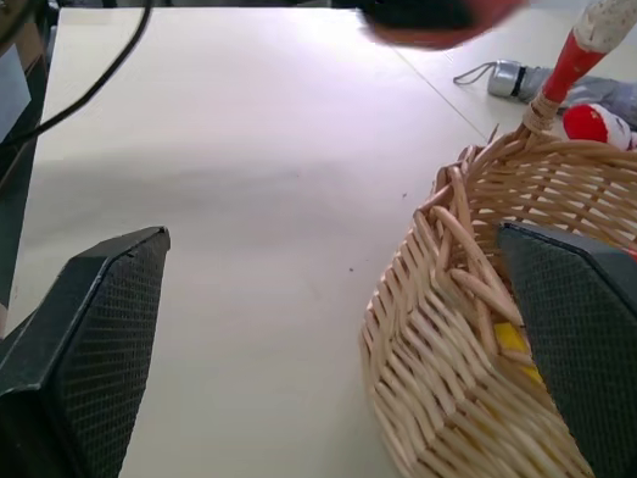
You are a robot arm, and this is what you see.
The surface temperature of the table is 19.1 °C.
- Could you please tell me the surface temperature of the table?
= The table's surface temperature is 19.1 °C.
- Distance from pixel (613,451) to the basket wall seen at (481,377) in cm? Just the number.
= 9.0
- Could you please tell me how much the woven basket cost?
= I'm sorry, but the photo doesn't show what the basket cost.
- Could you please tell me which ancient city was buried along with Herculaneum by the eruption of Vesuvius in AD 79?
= Pompeii
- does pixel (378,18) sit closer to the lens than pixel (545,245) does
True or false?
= false
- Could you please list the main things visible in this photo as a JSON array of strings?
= ["wicker basket", "pale tabletop", "dark textured gripper fingers", "grey folded item with a wrist loop", "red and white item", "dark cable", "blurry red and dark object"]
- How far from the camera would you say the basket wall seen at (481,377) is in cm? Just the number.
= 15.9
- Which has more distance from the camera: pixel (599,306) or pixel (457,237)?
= pixel (457,237)
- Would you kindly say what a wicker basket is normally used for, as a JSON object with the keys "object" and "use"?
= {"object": "wicker basket", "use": "holding, storing or carrying items"}
